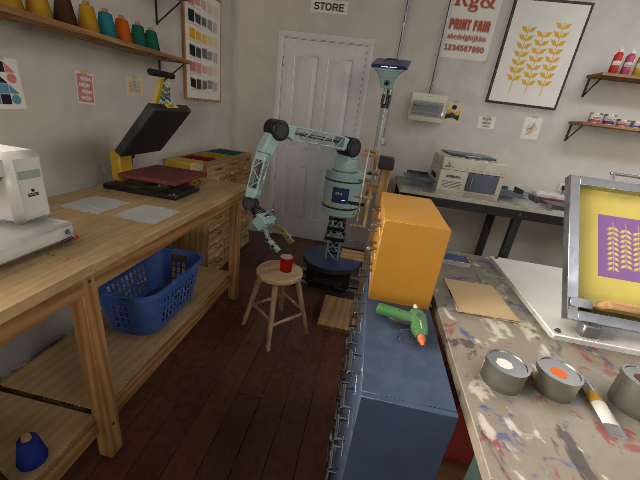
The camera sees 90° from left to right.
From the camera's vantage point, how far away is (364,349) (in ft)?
2.628

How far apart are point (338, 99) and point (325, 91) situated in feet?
0.487

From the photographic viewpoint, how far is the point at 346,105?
3.156m

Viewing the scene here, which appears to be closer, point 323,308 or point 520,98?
point 323,308

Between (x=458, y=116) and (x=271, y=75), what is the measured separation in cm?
184.0

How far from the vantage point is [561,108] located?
285.1cm

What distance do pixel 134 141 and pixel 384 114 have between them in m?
1.595

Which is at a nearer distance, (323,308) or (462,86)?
(323,308)

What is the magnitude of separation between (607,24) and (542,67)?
0.521 meters

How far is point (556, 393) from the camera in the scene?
0.694 meters

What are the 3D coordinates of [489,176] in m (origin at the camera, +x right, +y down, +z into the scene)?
(1.363, -0.510, 2.577)

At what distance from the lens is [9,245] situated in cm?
91.7

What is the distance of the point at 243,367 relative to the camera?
1.829 meters

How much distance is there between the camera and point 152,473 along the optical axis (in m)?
1.270

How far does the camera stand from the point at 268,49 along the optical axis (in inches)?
121.00

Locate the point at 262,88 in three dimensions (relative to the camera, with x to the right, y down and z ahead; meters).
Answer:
(-0.575, -1.516, 3.207)

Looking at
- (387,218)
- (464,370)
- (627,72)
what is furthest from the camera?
(627,72)

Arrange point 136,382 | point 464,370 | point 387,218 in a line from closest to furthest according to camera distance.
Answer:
point 464,370, point 387,218, point 136,382

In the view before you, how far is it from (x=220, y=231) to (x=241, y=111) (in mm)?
1428

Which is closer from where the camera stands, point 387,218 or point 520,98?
point 387,218

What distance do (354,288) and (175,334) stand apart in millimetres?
1534

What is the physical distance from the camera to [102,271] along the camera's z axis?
3.529ft

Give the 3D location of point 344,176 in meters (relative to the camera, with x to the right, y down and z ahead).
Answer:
(0.179, -0.464, 2.341)
